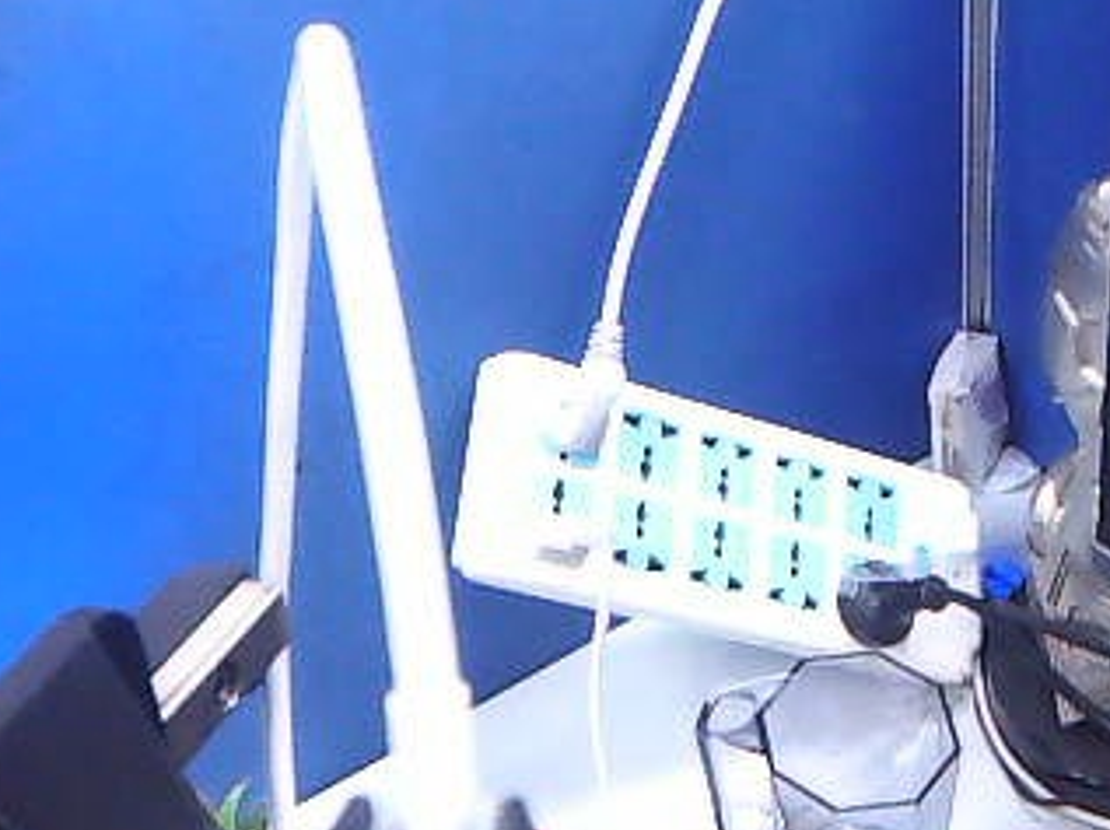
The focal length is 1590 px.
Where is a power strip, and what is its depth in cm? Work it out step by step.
Location: (719, 520)
Opposite edges: (690, 626), (742, 419)
Apparent size = sqrt((742 - 690)**2 + (626 - 419)**2) = 213 px
Physical size ~ 9.8 cm
Distance = focal length * physical size / apparent size = 1590 * 9.8 / 213 = 73.2 cm
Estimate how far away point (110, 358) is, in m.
0.61
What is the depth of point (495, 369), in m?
0.69
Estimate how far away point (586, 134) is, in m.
0.68
